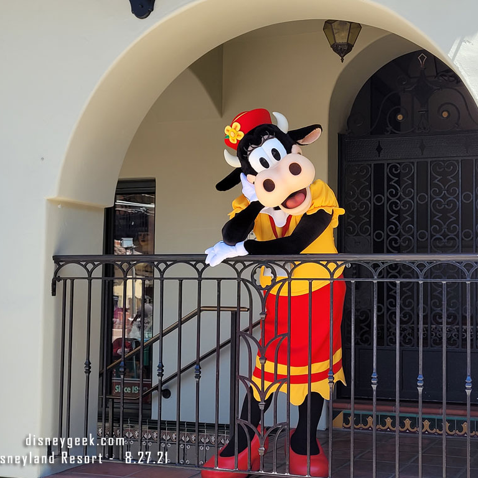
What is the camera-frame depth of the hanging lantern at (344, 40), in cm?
547.3
